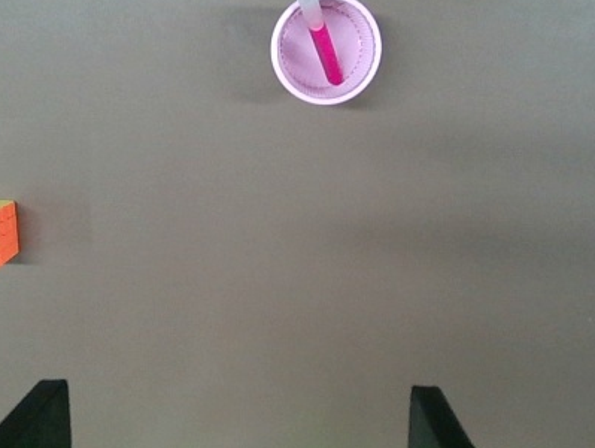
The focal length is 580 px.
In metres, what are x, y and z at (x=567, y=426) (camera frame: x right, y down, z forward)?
(0.312, 0.234, 0.688)

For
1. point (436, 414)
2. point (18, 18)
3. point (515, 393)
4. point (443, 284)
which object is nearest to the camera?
point (436, 414)

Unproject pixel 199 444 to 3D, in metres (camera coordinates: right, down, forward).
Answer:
(-0.118, 0.263, 0.696)

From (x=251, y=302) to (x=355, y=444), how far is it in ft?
0.72

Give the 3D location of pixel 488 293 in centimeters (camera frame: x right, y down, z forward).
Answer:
(20.6, 7.5, 63.7)

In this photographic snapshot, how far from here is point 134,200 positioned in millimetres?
604

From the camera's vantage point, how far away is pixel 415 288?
63.5cm

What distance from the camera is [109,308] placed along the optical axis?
2.105 ft

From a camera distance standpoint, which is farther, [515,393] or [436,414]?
[515,393]

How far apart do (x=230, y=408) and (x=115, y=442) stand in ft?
0.49

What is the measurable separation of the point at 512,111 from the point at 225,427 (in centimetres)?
47.5

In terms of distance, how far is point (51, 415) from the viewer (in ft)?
0.46

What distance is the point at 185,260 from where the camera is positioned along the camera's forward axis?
2.048 ft

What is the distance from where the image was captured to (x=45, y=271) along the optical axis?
0.63 metres

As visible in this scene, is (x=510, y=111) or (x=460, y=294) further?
(x=460, y=294)

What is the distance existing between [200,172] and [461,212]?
275 millimetres

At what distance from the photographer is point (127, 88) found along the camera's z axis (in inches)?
22.37

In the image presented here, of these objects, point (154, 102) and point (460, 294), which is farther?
point (460, 294)

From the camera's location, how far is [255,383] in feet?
2.20

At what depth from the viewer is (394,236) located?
0.62 m

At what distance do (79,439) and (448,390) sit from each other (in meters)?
0.44

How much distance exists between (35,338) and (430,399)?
2.021ft

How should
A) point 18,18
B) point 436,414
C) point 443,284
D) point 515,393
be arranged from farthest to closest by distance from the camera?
point 515,393 → point 443,284 → point 18,18 → point 436,414
